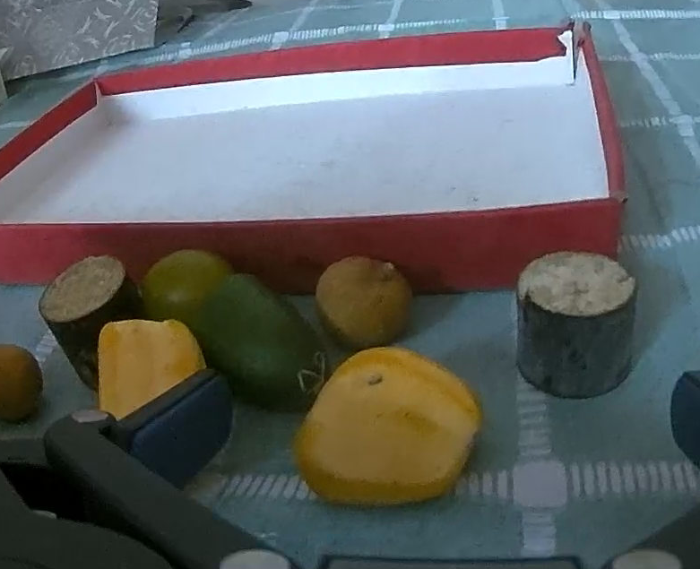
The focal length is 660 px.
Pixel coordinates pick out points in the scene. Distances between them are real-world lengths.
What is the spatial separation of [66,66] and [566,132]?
0.504 meters

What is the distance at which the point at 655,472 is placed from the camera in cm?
15.5

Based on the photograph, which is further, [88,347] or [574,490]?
[88,347]

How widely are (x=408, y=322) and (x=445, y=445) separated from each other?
0.071m

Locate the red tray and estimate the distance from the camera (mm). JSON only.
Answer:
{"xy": [292, 238], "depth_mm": 224}

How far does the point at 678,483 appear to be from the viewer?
150mm

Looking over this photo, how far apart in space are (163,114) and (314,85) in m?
0.107

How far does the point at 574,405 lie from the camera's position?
0.589 ft

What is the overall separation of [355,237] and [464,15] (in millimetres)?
373

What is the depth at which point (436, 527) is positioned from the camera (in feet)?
0.513

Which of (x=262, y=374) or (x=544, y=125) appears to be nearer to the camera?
(x=262, y=374)

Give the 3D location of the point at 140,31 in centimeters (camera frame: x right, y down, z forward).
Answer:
(-19.8, -22.3, 56.1)

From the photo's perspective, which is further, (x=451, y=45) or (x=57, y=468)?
(x=451, y=45)

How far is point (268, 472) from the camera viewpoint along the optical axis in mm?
178

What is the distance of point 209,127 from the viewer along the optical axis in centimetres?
39.2

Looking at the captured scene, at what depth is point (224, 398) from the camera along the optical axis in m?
0.133

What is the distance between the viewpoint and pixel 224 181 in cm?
33.0

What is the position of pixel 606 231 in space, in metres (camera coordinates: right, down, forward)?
(0.082, -0.016, 0.203)
